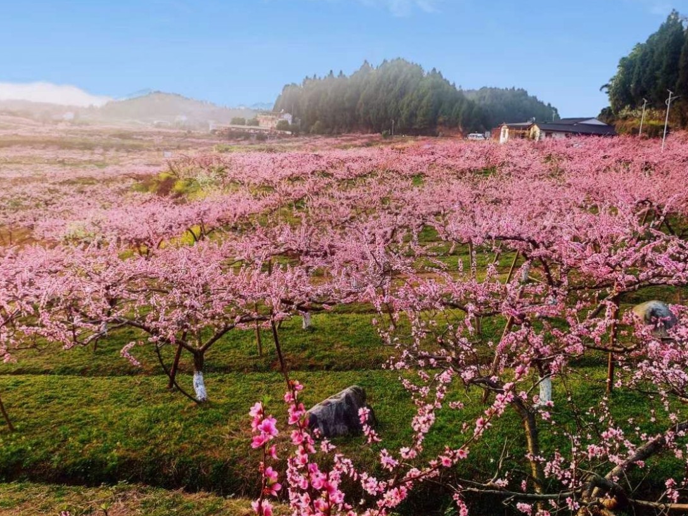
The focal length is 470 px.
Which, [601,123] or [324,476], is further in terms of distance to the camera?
[601,123]

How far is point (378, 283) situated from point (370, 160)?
31.5 metres

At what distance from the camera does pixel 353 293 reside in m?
14.6

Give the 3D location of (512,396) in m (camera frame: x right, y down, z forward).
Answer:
(2.09, 1.71, 5.73)

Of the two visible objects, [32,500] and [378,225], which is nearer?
[32,500]

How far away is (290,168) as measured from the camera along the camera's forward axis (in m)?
37.1

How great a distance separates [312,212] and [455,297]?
48.7 ft

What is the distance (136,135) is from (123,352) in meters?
66.2

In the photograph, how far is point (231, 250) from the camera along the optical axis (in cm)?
2086

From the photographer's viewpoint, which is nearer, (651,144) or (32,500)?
(32,500)

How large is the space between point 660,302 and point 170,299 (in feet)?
49.2

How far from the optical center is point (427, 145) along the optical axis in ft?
183

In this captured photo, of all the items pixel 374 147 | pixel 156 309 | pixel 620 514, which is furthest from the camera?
pixel 374 147

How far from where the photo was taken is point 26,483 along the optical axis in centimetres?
1019

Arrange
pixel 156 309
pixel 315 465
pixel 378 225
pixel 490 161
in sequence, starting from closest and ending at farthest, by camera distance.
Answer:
pixel 315 465
pixel 156 309
pixel 378 225
pixel 490 161

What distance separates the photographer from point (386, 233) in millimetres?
18696

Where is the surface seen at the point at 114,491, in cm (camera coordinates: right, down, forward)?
(-450, 462, 965)

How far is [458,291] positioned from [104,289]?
915cm

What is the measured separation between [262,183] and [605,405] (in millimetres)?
26720

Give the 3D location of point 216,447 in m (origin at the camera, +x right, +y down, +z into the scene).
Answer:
(-2.78, 4.18, 10.59)

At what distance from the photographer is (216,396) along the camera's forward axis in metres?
12.7

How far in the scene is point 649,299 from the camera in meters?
16.6

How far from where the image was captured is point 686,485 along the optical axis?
8338mm
